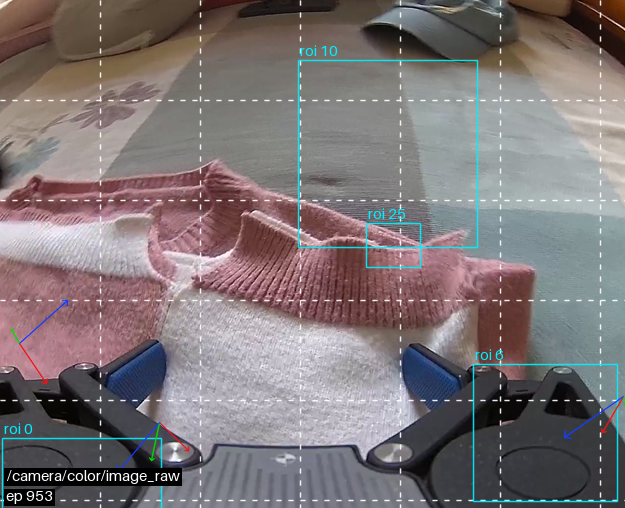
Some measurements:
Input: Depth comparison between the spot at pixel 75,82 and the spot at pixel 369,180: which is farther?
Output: The farther one is the spot at pixel 75,82.
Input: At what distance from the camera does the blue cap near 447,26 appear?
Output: The camera is 37.4 cm from the blue cap near 447,26.
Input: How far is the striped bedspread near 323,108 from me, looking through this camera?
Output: 29.7 cm or so.
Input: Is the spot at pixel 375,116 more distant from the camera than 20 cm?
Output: Yes.
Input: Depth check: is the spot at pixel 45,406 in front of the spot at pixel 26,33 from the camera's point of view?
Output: Yes.
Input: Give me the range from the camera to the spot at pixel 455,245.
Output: Roughly 16.4 cm from the viewpoint.
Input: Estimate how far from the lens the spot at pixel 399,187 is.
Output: 23.0 cm.
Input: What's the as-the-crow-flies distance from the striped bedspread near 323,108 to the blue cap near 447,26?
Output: Roughly 23.9 cm in a straight line.
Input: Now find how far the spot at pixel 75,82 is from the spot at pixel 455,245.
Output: My estimate is 55.5 cm.
